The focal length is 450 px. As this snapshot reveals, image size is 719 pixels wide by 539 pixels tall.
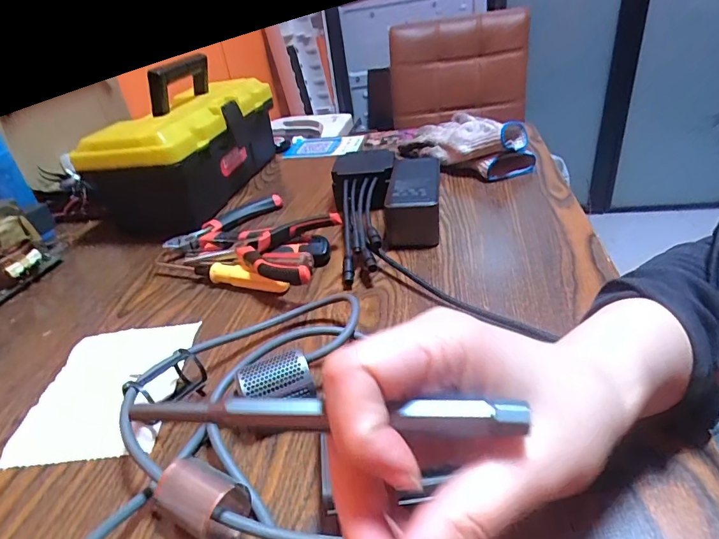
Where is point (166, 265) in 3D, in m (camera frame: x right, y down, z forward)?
(-0.203, -0.004, 0.472)

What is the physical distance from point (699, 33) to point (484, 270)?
149.3cm

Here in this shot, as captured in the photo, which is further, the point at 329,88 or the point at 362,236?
the point at 329,88

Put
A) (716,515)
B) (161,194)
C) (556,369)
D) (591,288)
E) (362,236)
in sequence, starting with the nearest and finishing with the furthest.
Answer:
(556,369) → (716,515) → (591,288) → (362,236) → (161,194)

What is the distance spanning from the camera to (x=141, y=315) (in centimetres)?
41.4

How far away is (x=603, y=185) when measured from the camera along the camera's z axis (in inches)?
64.97

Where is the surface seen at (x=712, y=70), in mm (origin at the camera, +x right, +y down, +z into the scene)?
(1136, -642, 1444)

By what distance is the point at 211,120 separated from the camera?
57.0cm

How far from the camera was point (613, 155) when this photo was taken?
1.600 m

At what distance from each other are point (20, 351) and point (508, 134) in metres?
0.565

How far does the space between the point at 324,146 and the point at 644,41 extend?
118.6cm

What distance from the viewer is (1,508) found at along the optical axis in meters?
0.264

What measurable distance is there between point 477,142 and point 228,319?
363mm

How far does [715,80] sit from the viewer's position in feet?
4.800

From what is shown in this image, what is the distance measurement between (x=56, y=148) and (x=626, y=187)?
1763 millimetres

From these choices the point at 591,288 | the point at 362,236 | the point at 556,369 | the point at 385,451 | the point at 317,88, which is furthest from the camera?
the point at 317,88

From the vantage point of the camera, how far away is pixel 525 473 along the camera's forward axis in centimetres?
12.8

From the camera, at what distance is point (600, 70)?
1375 mm

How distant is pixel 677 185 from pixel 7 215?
6.330ft

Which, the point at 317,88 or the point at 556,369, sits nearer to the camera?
the point at 556,369

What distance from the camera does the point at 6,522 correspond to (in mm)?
257

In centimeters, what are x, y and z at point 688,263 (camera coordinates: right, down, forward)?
(18.9, -0.3, 25.8)
